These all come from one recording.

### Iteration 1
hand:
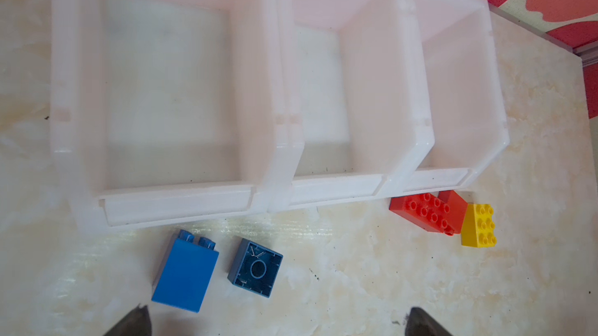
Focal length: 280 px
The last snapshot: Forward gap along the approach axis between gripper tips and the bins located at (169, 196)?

0.082 m.


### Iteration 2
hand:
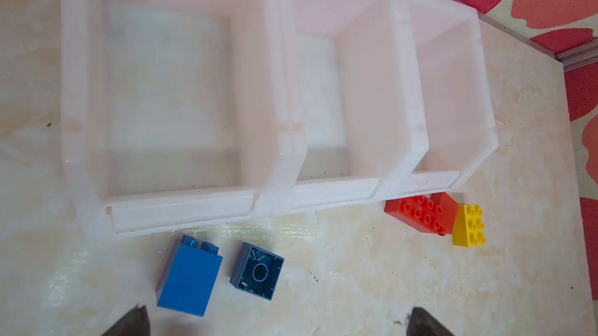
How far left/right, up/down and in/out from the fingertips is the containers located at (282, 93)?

Right: 0.002 m, up: 0.046 m, forward: 0.114 m.


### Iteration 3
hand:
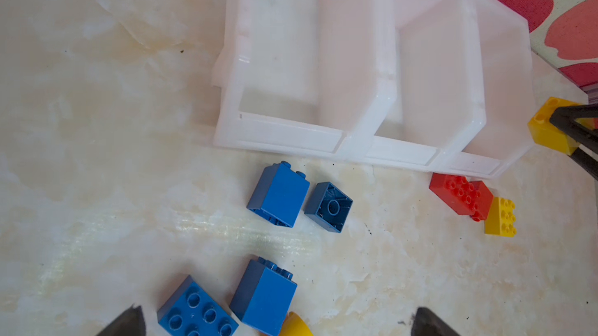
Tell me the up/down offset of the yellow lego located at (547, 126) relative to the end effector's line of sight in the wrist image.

Up: 0.014 m.

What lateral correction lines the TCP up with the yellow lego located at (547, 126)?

Right: 0.214 m.


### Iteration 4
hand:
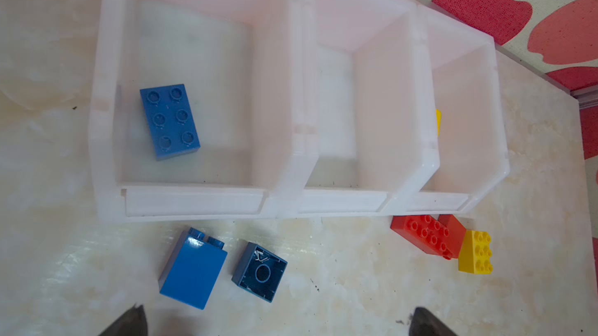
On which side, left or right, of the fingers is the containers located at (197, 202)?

Left.


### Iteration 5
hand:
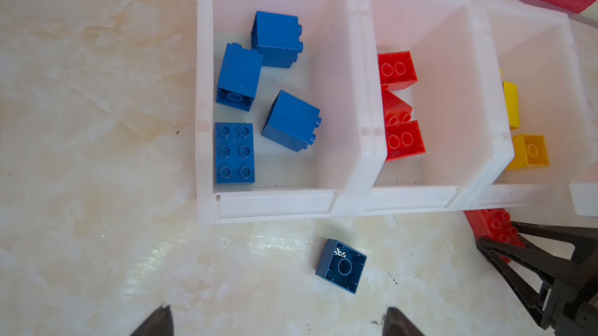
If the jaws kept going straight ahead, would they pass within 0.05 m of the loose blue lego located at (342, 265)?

No.

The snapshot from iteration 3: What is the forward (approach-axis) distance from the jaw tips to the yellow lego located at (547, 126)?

0.145 m.

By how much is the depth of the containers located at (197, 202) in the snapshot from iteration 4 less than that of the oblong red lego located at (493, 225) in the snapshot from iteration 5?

0.095 m.

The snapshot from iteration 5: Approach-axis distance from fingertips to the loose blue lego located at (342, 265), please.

0.114 m.

